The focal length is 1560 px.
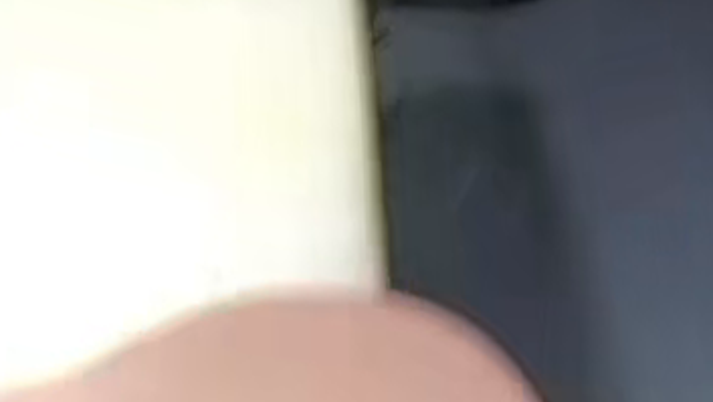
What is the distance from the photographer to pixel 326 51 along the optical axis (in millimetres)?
802

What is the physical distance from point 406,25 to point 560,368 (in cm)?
51.3

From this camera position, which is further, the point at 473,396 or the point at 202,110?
the point at 202,110

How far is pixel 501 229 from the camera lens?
2.056 metres

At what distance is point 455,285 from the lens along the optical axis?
2.030 m

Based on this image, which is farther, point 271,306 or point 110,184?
point 110,184

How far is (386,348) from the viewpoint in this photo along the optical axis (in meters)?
0.517

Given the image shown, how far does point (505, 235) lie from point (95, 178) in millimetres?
1361

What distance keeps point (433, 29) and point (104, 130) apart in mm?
1502

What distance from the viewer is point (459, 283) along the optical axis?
6.666 ft

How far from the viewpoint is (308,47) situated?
80.2cm

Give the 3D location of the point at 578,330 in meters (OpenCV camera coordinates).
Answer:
(0.286, 0.167, 2.053)

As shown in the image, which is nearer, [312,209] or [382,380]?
[382,380]

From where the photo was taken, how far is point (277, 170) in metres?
0.759

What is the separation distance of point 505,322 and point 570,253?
0.430 ft

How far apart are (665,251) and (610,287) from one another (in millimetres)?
85

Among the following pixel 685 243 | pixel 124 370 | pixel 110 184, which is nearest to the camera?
pixel 124 370

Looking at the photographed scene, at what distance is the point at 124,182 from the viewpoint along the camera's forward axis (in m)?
0.735

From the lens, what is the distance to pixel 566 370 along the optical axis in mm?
2055

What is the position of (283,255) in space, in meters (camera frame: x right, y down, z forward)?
(-0.035, 0.026, 0.752)

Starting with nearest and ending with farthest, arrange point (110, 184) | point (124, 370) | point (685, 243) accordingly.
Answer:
1. point (124, 370)
2. point (110, 184)
3. point (685, 243)

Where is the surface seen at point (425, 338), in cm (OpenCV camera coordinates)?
(2.3, 4.5, 52.1)

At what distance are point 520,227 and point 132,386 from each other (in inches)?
62.94
